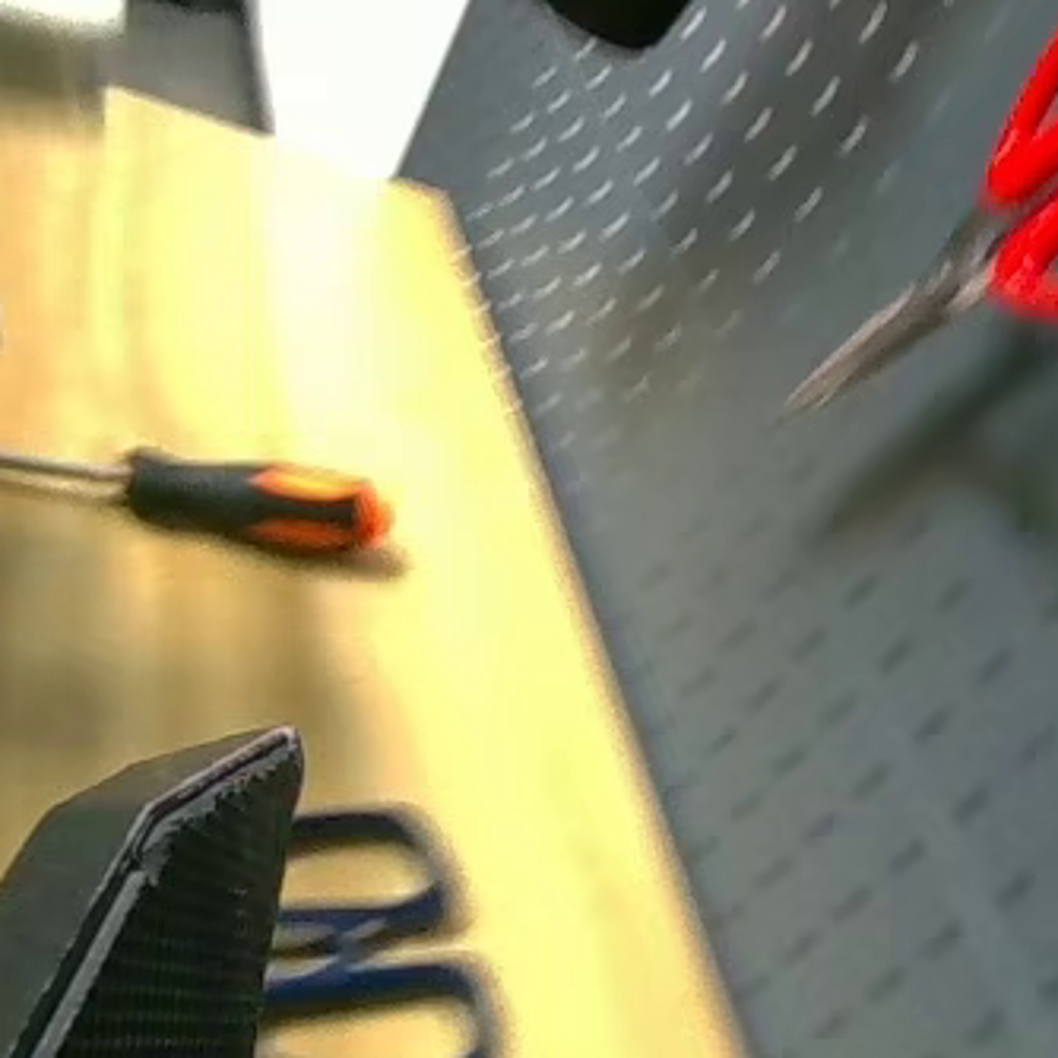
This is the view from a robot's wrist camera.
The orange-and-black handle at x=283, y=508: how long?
84 millimeters
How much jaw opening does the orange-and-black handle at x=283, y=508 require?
27 millimeters
